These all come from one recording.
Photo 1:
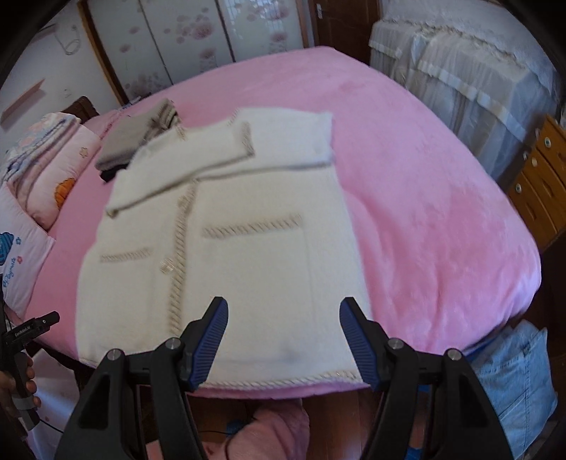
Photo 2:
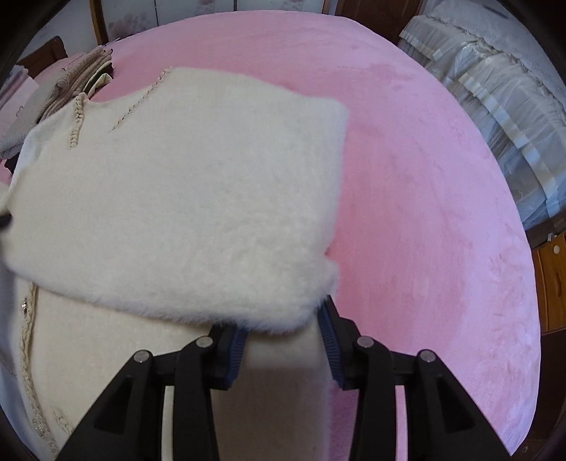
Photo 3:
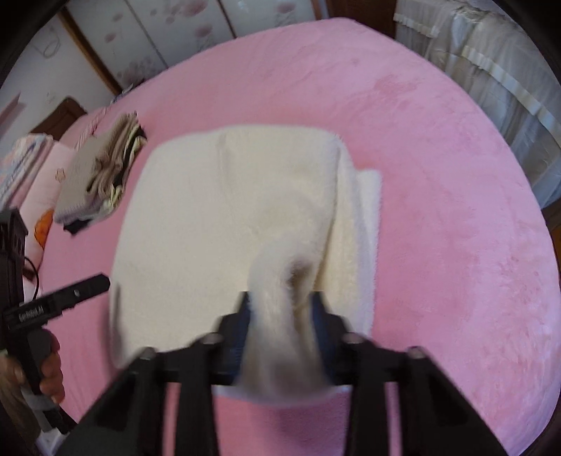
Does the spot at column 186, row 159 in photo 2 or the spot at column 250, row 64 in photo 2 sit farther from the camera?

I think the spot at column 250, row 64 in photo 2.

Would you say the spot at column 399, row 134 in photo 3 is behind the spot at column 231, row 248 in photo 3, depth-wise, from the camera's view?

yes

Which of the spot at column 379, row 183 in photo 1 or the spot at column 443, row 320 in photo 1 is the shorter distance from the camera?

The nearer one is the spot at column 443, row 320 in photo 1.

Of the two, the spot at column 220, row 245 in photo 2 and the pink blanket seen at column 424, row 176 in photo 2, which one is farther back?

The pink blanket seen at column 424, row 176 in photo 2 is more distant.

